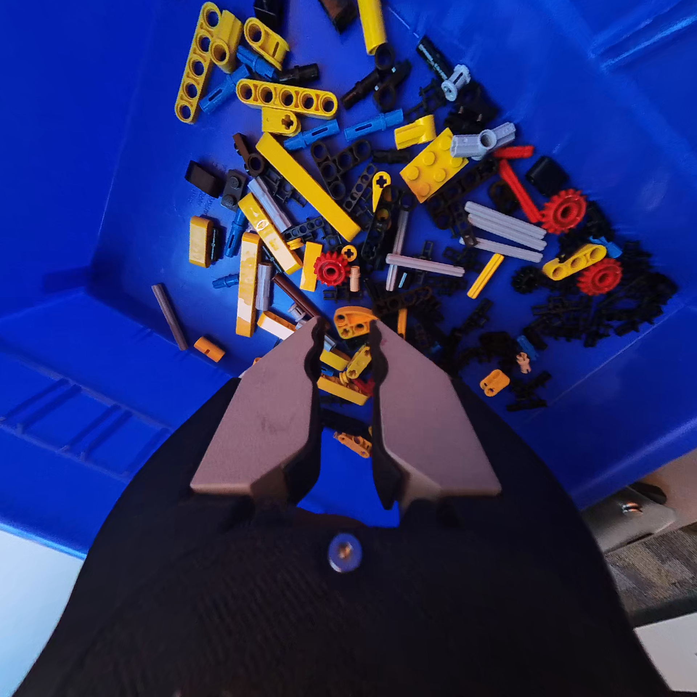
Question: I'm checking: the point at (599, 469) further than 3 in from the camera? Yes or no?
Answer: yes

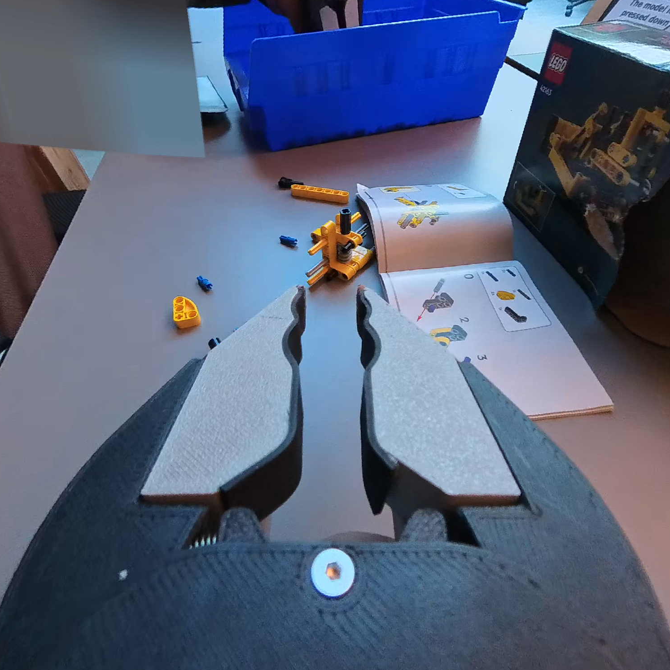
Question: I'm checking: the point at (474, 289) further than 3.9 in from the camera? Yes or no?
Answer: yes

